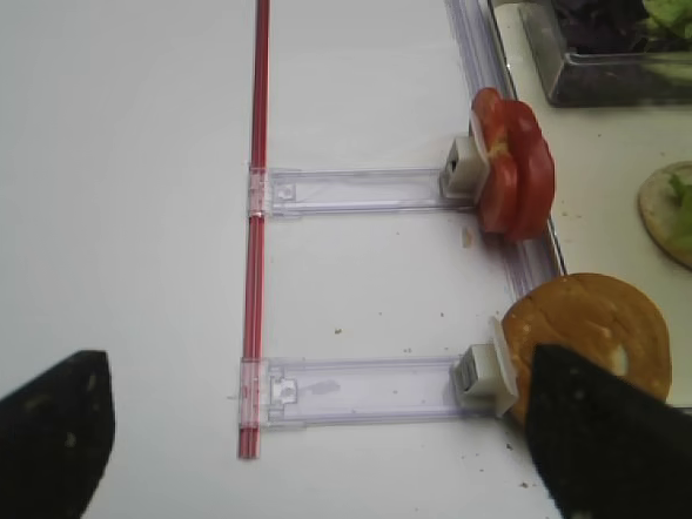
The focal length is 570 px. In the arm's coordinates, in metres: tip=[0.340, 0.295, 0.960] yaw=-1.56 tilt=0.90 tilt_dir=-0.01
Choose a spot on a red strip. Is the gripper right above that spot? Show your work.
Red strip: at (254, 269)
Spot straight below the gripper: (307, 500)
Gap right in the image ≈ -0.031 m
Gap up in the image ≈ 0.121 m
Image right, in the arm's axes = (cos(yaw), sin(yaw)) = (cos(-1.56), sin(-1.56)) = (0.011, -1.000)
Image up, in the arm's axes = (-sin(yaw), cos(yaw)) = (1.000, 0.011)
Move = gap right × image right + gap up × image up = -0.031 × (0.011, -1.000) + 0.121 × (1.000, 0.011) = (0.121, 0.032) m
Target = tip + move = (0.340, 0.295) + (0.121, 0.032) = (0.461, 0.327) m
Distance to move = √(0.121² + 0.032²) = 0.125 m
Lined up (within 0.02 m)? 0.125 ≥ 0.02, so no
